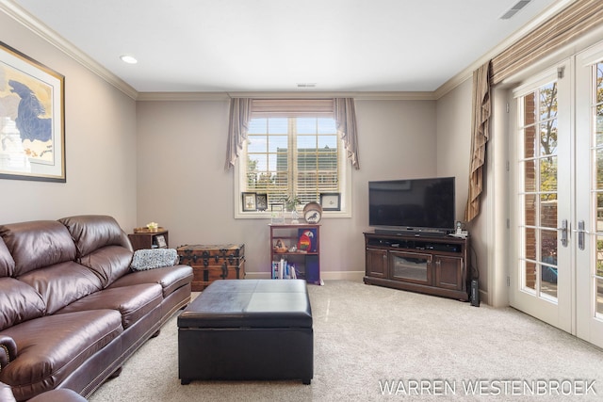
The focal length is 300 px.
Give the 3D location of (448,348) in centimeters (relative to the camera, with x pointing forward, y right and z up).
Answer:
(242, 119, -120)

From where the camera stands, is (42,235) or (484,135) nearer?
(42,235)

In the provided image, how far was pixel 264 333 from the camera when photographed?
6.41 feet

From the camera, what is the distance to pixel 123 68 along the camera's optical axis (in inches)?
140

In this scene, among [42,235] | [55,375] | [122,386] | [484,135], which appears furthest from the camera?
[484,135]

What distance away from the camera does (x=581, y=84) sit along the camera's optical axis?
8.15 ft

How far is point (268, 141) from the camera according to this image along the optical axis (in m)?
4.65

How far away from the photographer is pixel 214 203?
4.50m

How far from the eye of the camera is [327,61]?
11.3 feet

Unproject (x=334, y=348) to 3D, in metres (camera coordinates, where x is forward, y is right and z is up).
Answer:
(2.42, 0.26, -1.20)

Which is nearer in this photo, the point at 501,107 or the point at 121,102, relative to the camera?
the point at 501,107

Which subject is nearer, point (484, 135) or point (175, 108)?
point (484, 135)

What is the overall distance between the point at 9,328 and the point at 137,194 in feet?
9.54

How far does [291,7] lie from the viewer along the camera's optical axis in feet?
8.02

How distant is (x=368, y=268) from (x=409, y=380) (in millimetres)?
2272

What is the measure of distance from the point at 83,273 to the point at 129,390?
1.16 m

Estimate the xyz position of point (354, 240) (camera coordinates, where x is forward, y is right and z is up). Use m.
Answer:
(4.58, 0.82, -0.61)

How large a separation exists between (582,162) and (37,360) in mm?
3931

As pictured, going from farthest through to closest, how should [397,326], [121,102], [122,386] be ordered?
1. [121,102]
2. [397,326]
3. [122,386]

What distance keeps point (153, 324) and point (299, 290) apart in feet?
4.19

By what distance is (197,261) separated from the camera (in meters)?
3.97

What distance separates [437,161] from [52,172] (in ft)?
15.7

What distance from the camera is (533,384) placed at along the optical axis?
1.95 m
